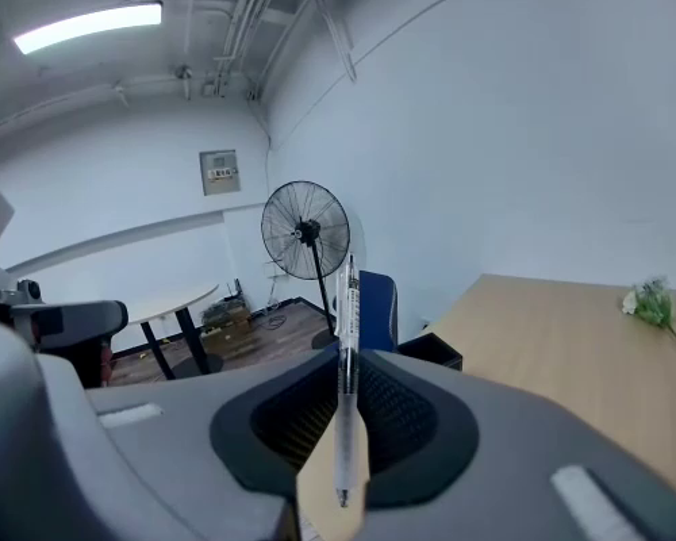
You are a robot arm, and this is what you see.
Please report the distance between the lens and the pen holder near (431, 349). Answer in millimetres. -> About 353 mm
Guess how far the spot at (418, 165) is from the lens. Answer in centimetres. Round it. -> About 92 cm
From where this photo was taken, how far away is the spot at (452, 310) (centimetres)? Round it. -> About 61 cm
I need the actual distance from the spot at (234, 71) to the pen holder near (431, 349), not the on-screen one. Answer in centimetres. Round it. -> About 306 cm
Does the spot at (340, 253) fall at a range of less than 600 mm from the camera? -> No
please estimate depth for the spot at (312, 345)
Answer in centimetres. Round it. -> About 182 cm
